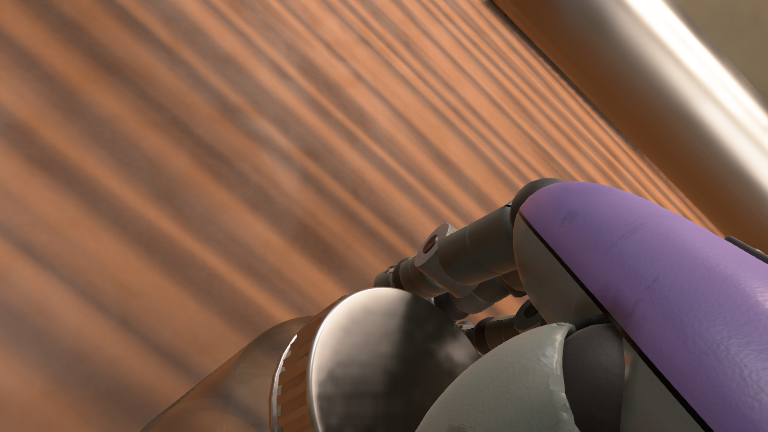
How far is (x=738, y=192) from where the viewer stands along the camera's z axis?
0.980ft

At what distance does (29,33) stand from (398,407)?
0.246m

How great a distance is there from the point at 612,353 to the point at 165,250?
0.713ft

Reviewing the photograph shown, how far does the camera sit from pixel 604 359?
0.255 feet

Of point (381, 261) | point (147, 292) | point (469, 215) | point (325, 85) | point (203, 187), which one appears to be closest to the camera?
point (147, 292)

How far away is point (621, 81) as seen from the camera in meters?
0.285

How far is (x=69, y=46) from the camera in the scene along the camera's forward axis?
0.280 m

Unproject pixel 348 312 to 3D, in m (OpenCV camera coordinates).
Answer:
(-0.008, 0.023, 0.142)

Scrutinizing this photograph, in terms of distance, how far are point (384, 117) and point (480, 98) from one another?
139mm

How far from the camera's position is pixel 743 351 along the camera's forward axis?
0.208 feet

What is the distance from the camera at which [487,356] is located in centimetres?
9.0

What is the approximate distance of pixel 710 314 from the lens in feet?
0.228

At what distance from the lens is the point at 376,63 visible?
44.1 cm

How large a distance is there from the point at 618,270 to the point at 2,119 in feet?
0.815

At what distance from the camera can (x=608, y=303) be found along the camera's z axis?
8.3cm

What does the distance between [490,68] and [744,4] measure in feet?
13.157

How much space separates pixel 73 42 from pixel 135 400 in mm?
172

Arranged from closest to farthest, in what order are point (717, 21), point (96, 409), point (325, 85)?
point (96, 409) < point (325, 85) < point (717, 21)

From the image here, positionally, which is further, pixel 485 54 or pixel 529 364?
pixel 485 54

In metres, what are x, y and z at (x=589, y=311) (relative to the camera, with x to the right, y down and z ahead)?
(0.030, 0.014, 0.087)

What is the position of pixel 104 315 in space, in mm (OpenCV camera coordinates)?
(-106, 38, 227)

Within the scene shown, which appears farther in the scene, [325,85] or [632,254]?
[325,85]

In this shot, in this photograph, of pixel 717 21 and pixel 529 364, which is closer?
pixel 529 364
